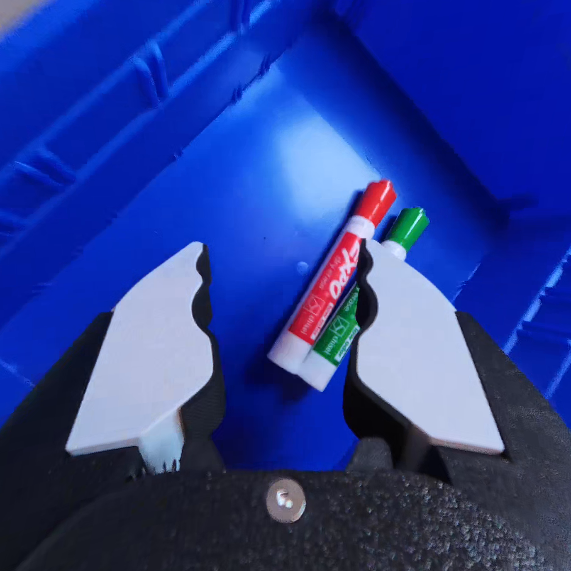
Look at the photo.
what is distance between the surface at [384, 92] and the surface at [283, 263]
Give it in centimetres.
12.7

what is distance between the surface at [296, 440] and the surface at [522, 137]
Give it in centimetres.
21.4

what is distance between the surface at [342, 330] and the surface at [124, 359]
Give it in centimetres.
12.7

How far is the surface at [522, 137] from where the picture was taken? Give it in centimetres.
18.2

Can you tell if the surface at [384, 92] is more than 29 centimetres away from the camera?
No.

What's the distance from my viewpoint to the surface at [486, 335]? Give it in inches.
3.3

